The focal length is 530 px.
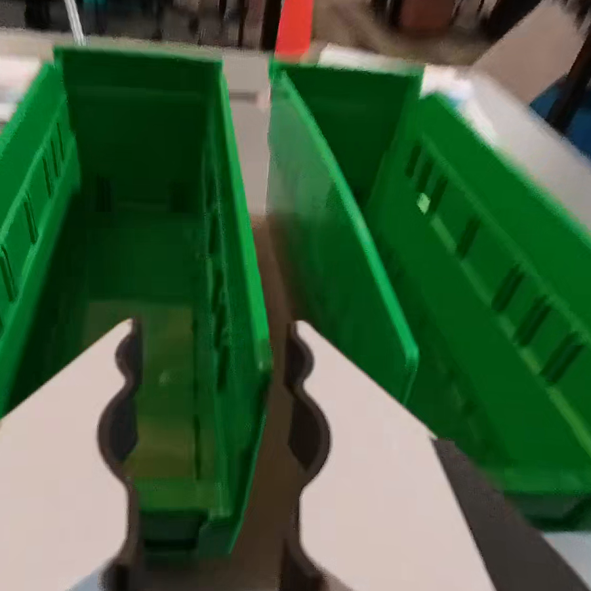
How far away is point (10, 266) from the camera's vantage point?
0.676ft

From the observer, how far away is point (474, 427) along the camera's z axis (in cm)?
27.1

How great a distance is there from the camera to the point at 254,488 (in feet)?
0.734

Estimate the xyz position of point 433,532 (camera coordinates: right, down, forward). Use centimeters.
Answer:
(1.9, 3.4, 7.4)

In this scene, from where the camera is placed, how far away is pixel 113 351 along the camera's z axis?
0.110 m

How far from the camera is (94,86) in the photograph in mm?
343

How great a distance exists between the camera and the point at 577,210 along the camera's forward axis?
1.716ft

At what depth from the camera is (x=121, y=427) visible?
9.5 centimetres

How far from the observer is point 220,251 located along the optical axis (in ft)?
0.779

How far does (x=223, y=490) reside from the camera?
0.163m
